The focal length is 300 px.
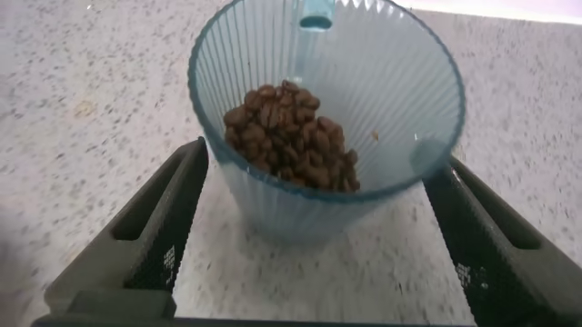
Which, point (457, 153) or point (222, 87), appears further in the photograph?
point (457, 153)

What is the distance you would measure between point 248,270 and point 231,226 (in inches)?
1.05

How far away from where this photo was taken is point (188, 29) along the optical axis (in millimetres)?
238

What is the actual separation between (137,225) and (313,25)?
0.106 meters

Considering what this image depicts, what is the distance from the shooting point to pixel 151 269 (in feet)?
0.247

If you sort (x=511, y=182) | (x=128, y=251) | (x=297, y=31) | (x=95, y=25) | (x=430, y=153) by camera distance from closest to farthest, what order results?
(x=128, y=251) < (x=430, y=153) < (x=297, y=31) < (x=511, y=182) < (x=95, y=25)

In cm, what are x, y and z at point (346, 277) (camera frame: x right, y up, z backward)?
(3.3, -6.3, -16.6)

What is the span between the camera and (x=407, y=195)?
19.1 centimetres

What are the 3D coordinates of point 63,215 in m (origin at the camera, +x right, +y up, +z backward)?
(-0.128, -0.028, -0.166)

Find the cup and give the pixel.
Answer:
(327,118)

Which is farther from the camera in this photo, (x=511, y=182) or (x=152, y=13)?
(x=152, y=13)

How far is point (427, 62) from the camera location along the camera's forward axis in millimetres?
105

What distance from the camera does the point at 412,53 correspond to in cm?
11.0

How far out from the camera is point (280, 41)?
13.1 centimetres

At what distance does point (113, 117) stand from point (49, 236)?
0.081m

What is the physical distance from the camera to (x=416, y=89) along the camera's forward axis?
111 mm

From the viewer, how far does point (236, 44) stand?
117 mm

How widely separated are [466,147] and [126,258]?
0.223 metres
